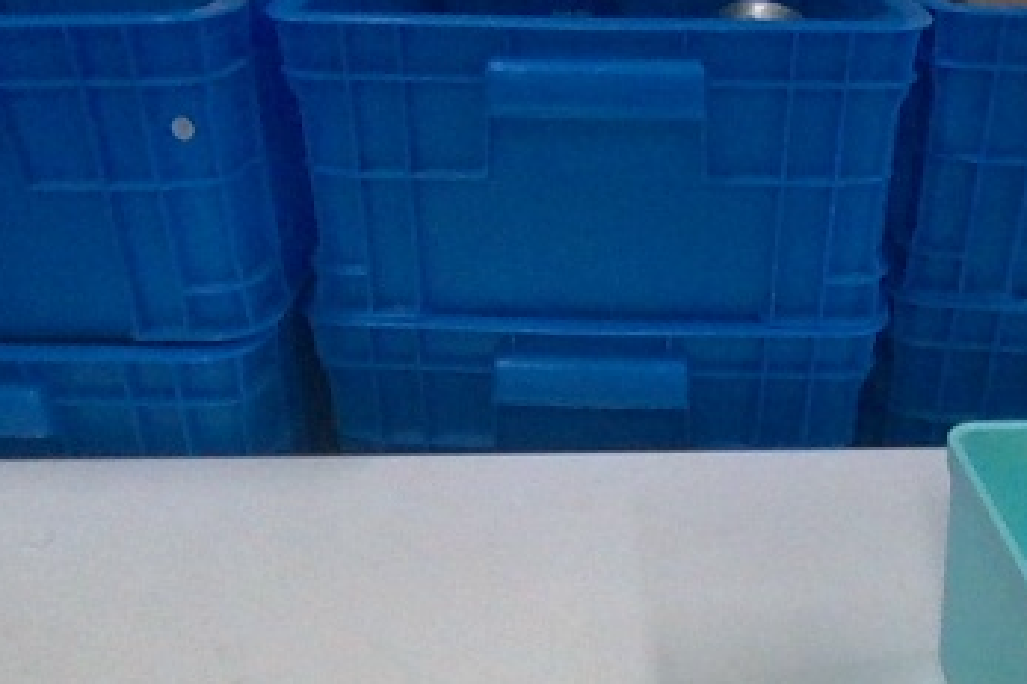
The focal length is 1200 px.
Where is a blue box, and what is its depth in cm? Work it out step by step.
Location: (667, 158)
Opposite edges: (303, 111), (898, 111)
Apparent size = 898 - 303 = 595 px
True size ≈ 28.6 cm
Depth = focal length * true size / apparent size = 1200 * 28.6 / 595 = 57.7 cm
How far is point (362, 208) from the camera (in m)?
0.600
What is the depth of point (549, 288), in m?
0.622
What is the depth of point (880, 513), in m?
0.567
